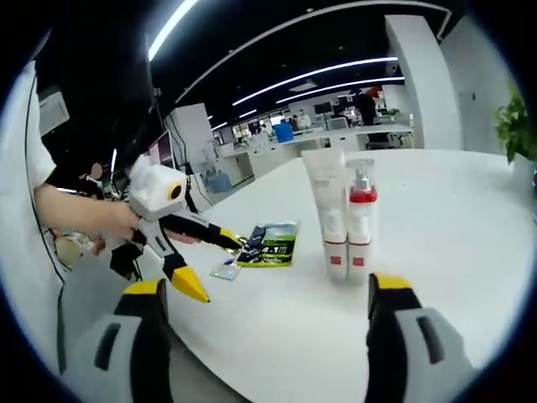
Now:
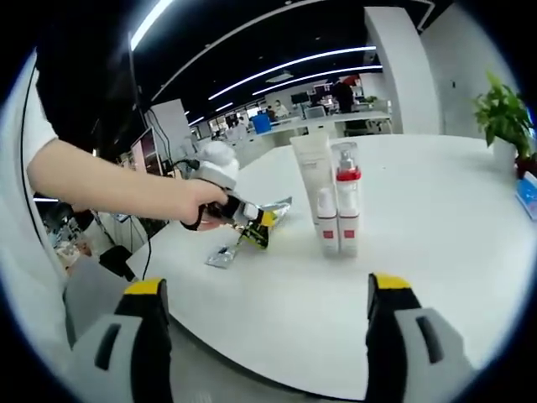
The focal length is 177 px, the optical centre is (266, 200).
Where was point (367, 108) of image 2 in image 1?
[389, 121]
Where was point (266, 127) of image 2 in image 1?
[288, 136]
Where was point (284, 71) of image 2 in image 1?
[307, 81]
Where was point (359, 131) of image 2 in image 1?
[381, 144]
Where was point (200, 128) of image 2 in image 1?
[223, 134]
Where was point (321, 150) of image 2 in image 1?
[335, 167]
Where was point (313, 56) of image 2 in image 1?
[336, 66]
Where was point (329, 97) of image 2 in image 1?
[352, 109]
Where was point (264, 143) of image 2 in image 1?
[285, 153]
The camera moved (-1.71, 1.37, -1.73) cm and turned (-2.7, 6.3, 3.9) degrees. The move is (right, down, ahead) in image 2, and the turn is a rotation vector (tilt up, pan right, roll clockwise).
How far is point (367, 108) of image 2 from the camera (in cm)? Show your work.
Same point in image 1: (389, 121)
Lens distortion: too large to triangulate
Estimated depth ≈ 292.2 cm
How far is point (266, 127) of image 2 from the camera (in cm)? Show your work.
Same point in image 1: (288, 136)
Lens distortion: small
With the camera's turn undone = (288, 136) rotated by (2.7, -6.3, -3.9) degrees = (264, 126)
Shift in x = 264 - 266 = -2 px, too small to triangulate
Estimated depth ≈ 289.5 cm
